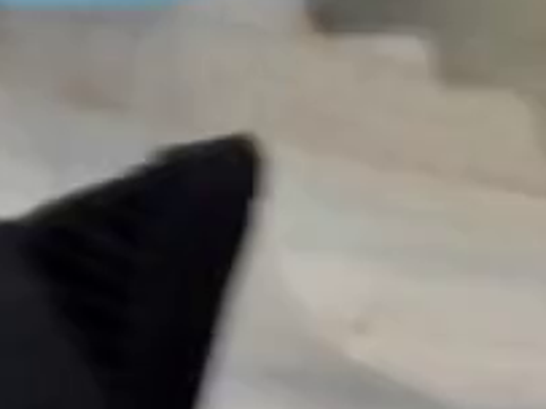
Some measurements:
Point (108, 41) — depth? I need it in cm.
36
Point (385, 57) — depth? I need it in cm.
34
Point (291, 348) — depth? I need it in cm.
41
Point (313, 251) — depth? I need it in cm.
39
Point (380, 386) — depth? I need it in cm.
42
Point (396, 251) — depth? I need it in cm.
38
